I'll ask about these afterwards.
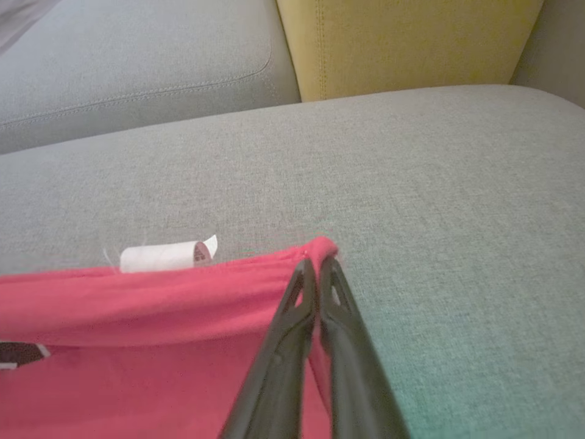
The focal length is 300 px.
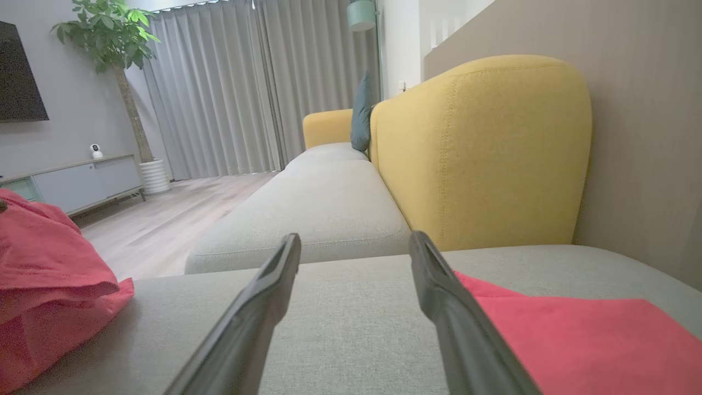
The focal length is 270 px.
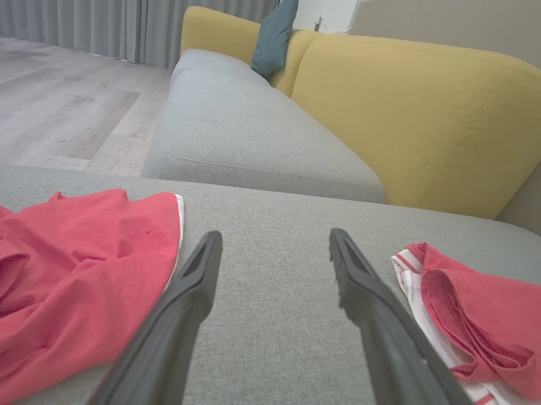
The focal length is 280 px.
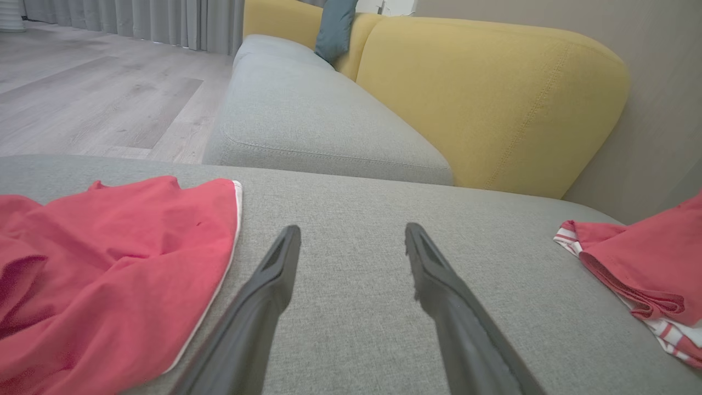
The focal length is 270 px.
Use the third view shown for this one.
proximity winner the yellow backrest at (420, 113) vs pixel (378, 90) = The yellow backrest at (420, 113).
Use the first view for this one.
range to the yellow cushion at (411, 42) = 36 centimetres.
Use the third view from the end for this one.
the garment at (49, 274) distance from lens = 25 centimetres.
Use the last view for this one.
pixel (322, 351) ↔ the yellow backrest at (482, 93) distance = 70 centimetres.
